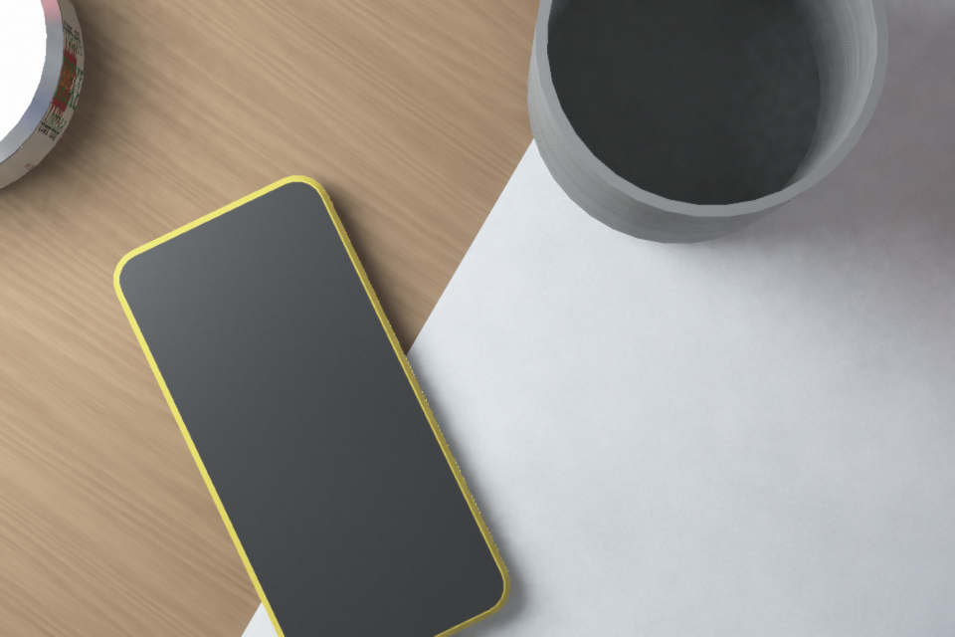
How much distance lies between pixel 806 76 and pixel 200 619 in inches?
9.62

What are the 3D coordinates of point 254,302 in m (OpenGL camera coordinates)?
(-0.066, 0.005, -0.525)

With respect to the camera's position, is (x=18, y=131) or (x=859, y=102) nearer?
(x=859, y=102)

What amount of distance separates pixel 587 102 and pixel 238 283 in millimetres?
118

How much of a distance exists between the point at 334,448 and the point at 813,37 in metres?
0.188

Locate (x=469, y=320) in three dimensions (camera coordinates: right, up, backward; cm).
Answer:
(-0.3, -0.1, -53.3)

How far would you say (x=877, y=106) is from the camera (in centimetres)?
53.6

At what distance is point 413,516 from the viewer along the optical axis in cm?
52.2

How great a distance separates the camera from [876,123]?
0.535 meters

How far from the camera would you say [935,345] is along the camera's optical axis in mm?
532

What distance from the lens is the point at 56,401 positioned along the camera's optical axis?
0.534 meters

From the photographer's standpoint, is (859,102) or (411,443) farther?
(411,443)

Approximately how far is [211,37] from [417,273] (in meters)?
0.096

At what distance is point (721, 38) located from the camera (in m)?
0.533

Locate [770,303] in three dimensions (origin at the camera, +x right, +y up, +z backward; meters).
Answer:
(0.088, 0.005, -0.533)

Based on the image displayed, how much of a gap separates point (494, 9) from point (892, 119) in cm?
12.5

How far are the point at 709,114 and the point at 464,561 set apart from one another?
15.2cm

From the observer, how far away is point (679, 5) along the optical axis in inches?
20.98

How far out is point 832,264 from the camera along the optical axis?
534 mm

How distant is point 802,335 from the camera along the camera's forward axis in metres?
0.533
